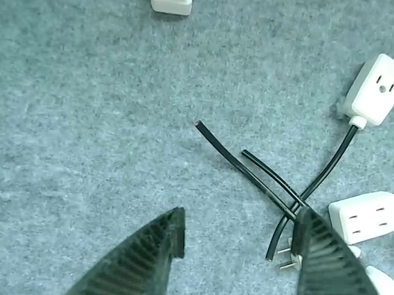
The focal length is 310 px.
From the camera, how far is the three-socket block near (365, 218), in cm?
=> The three-socket block near (365, 218) has a depth from the camera of 22.9 cm.
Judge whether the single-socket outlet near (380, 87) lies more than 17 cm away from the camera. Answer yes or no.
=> Yes
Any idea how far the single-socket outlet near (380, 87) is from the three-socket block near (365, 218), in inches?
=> Measured in 3D, the distance from the single-socket outlet near (380, 87) to the three-socket block near (365, 218) is 3.9 in.
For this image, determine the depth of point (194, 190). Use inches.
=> In this image, the depth of point (194, 190) is roughly 9.4 in.
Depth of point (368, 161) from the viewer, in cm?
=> Along the camera's viewing axis, point (368, 161) is 25.0 cm out.
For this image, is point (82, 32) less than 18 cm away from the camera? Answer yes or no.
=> No
